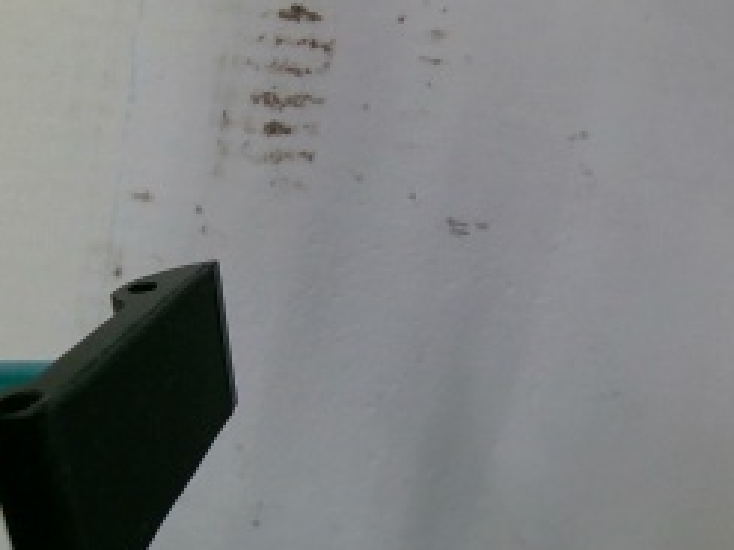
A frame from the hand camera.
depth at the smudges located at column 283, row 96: 26 centimeters
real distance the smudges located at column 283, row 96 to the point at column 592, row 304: 15 centimeters
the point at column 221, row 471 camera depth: 27 centimeters
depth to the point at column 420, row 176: 25 centimeters
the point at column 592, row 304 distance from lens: 24 centimeters
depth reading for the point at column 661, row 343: 24 centimeters
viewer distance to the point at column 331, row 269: 26 centimeters
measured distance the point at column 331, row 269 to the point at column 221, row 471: 9 centimeters
